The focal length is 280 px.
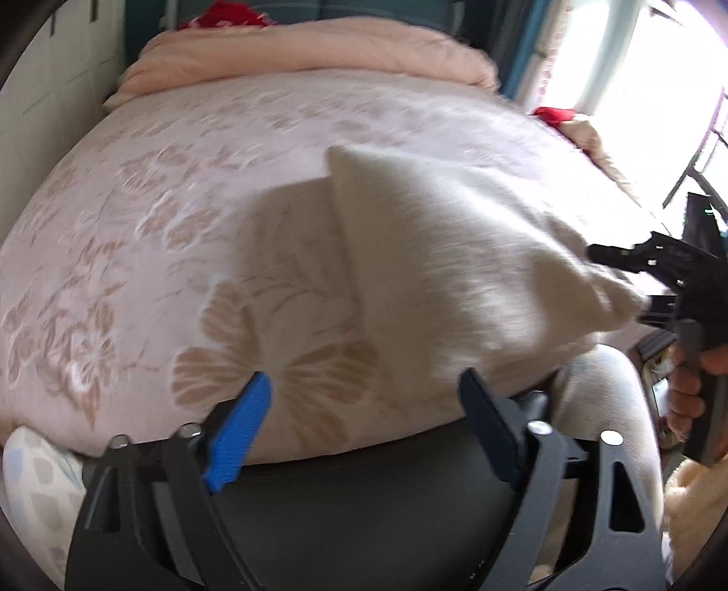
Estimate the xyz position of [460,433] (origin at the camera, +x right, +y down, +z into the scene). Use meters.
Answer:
(0.077, 0.108, 0.192)

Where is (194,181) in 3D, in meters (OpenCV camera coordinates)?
(-0.206, -0.140, 0.277)

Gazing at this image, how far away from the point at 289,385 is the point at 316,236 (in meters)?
0.134

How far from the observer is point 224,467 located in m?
0.061

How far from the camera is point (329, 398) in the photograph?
17.5 cm

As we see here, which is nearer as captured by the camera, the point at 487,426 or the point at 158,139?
the point at 487,426

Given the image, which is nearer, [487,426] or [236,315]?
[487,426]

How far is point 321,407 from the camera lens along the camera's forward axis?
0.172m

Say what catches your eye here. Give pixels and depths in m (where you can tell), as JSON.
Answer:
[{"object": "garment", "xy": [455, 255]}, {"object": "pink butterfly blanket", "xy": [159, 218], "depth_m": 0.233}]

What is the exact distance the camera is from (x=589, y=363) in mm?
211

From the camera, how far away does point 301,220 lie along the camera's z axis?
10.00 inches

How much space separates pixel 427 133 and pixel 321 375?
47.8cm

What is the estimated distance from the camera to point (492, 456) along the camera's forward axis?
0.238 ft

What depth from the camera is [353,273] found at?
22.5cm

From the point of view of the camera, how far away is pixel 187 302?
185mm

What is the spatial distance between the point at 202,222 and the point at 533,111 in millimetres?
2169

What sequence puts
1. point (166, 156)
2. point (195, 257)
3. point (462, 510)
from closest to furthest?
point (462, 510) < point (195, 257) < point (166, 156)

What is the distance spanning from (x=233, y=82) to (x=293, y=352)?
0.873 m
